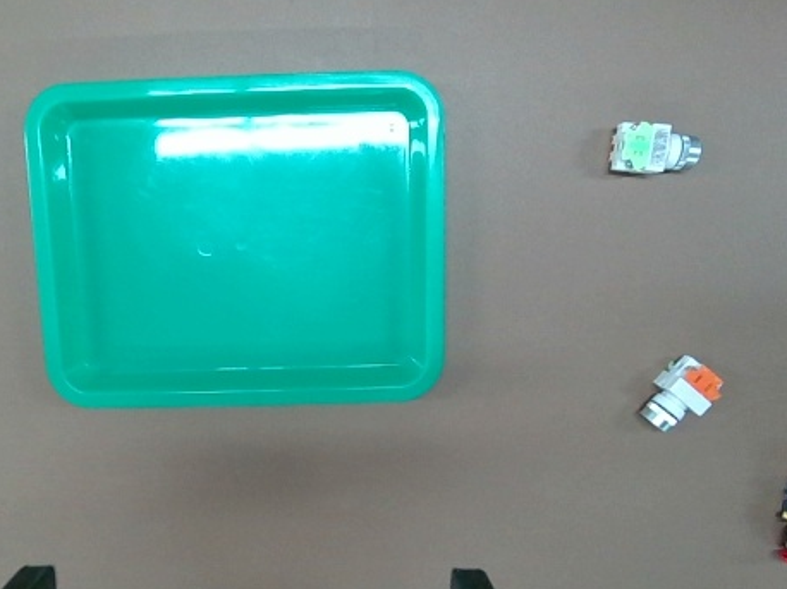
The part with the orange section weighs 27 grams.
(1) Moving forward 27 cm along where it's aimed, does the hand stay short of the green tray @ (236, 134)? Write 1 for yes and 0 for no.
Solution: 1
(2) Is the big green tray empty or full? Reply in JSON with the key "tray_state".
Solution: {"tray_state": "empty"}
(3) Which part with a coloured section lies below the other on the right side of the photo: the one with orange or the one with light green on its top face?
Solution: The part with the orange section lies below the one with the light green top face.
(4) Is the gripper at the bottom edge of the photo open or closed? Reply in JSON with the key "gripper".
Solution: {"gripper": "open"}
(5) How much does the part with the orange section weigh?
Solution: The part with the orange section weighs 27 grams.
